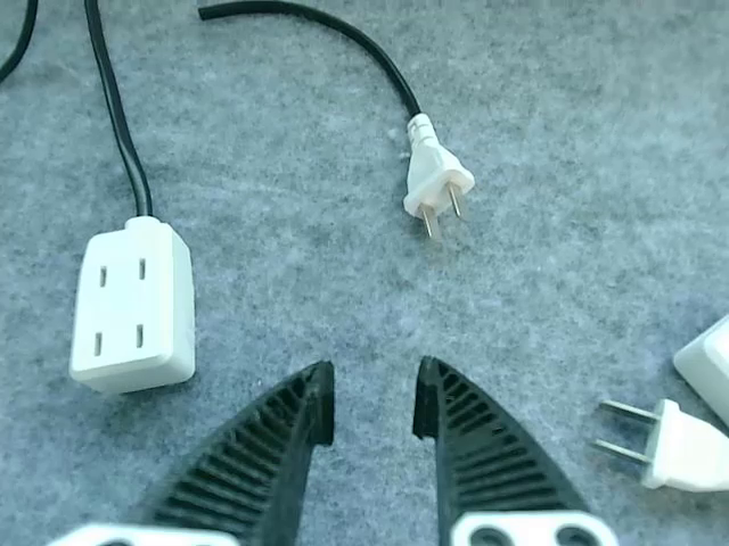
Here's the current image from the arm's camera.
| the white outlet socket at pixel (131, 305) major axis length | 2 inches |
| the white outlet socket at pixel (131, 305) to the white two-prong plug at pixel (435, 181) straight line | 4 inches |
